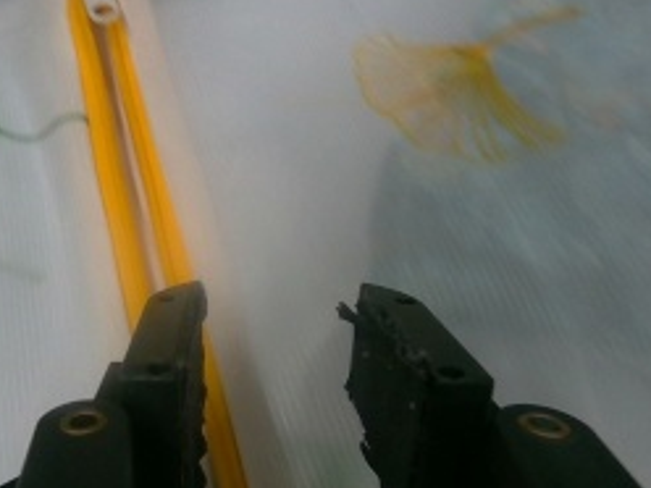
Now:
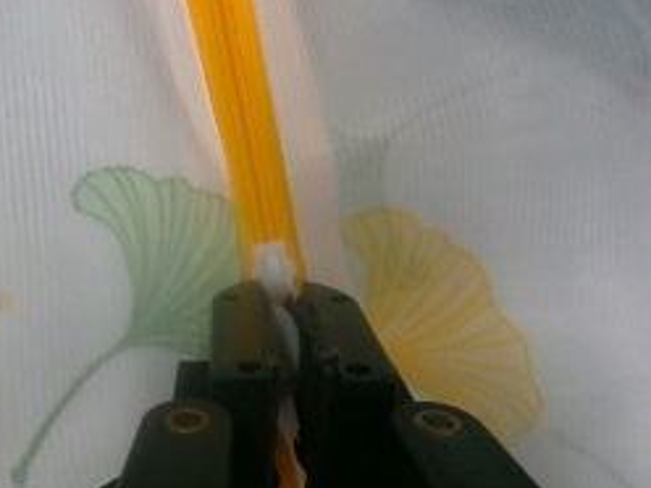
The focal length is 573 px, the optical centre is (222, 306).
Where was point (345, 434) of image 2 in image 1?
on the gripper
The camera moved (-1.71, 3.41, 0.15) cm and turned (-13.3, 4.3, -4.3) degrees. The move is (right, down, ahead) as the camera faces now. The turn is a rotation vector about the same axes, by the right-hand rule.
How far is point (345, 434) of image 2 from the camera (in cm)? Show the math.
In image 1: it moves with the camera, so can't triangulate
Estimated depth ≈ 7.5 cm
